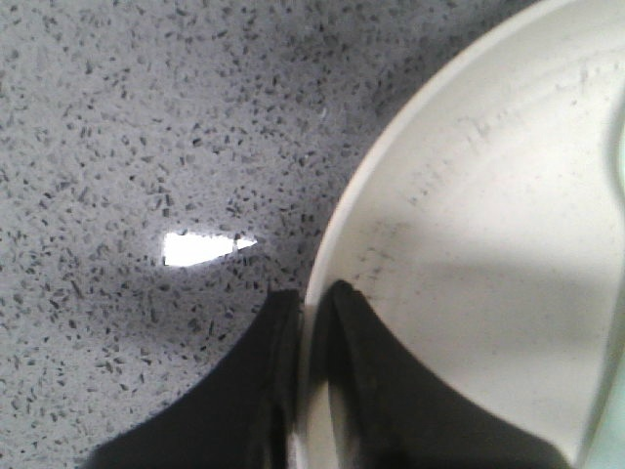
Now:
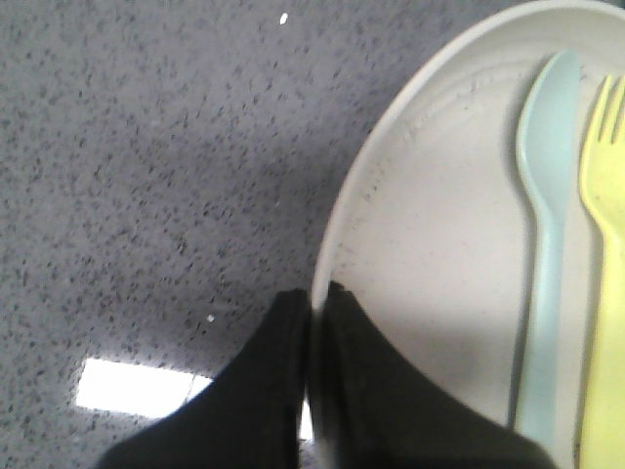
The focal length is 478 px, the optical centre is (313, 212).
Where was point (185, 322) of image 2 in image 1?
[187, 325]
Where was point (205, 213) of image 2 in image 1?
[198, 141]
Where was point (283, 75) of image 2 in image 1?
out of view
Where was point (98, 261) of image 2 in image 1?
[36, 234]
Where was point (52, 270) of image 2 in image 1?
out of view
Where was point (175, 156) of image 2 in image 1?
[131, 38]
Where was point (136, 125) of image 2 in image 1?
out of view
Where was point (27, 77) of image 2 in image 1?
out of view
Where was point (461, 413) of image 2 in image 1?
on the gripper
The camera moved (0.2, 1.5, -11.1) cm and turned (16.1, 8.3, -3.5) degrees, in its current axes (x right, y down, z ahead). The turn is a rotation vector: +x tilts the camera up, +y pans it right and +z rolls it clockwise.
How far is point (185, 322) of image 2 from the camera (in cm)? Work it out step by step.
Match in image 1: (187, 325)
Lens distortion: small
Corrected for the turn = (187, 325) rotated by (-16.1, -8.3, 3.5) degrees = (76, 481)
Parallax in y = 481 - 322 = 159 px
Pixels from centre = 481 - 212 = 269 px
Depth = (focal length · move down - pixels from centre · move ahead) / parallax = (478 · 1.5 - 269 · (-11.1)) / 159 = (717 - (-2985.9)) / 159 = 3702.9 / 159 = 23.3 cm
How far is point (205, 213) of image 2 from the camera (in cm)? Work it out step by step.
Match in image 1: (198, 141)
Lens distortion: small
Corrected for the turn = (198, 141) rotated by (-16.1, -8.3, 3.5) degrees = (122, 267)
Parallax in x = 122 - 205 = -83 px
Pixels from centre = 122 - 313 = -191 px
Depth = (focal length · move right - pixels from centre · move ahead) / parallax = (478 · 0.2 - (-191) · (-11.1)) / (-83) = (95.6 - 2120.1) / (-83) = -2024.5 / (-83) = 24.4 cm
